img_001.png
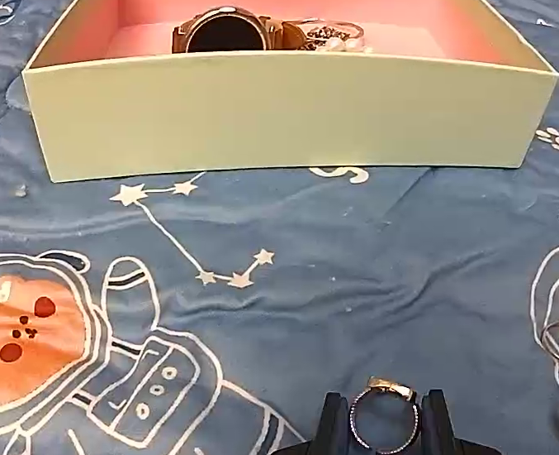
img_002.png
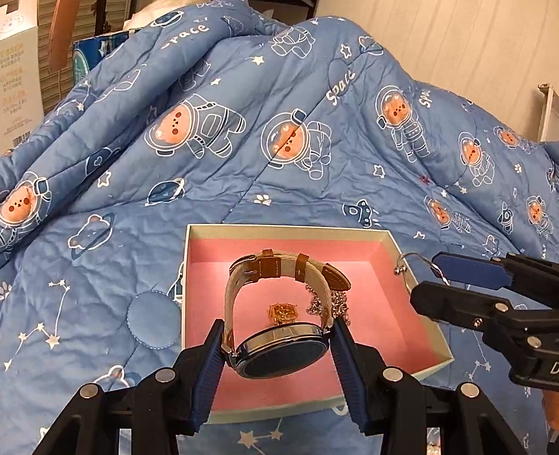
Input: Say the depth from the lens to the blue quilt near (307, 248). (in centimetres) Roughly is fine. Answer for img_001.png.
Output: 16 cm
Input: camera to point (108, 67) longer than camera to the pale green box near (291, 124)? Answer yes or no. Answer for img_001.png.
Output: no
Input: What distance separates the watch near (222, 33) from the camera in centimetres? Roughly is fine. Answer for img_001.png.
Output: 22 cm
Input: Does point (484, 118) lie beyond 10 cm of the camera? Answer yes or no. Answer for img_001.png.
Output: yes
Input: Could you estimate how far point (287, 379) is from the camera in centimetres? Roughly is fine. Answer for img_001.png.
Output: 13 cm
